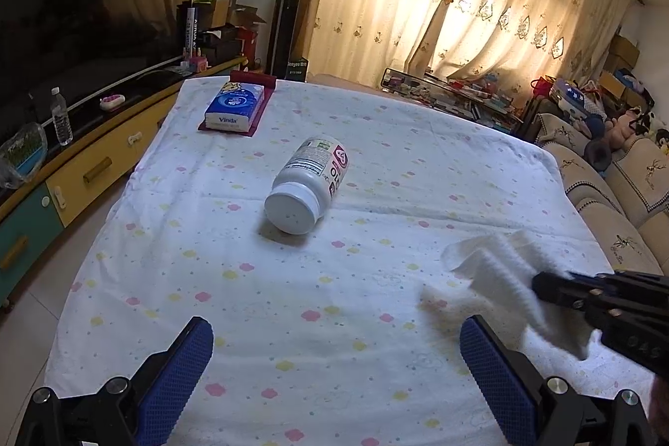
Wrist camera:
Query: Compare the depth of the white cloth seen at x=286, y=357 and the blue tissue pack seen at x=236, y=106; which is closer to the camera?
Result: the white cloth
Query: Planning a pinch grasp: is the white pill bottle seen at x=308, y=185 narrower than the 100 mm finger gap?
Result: yes
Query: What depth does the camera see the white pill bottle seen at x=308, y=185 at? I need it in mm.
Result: 217 mm
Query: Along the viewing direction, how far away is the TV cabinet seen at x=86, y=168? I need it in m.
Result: 0.901 m
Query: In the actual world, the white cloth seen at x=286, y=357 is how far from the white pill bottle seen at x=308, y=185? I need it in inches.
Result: 4.6 in
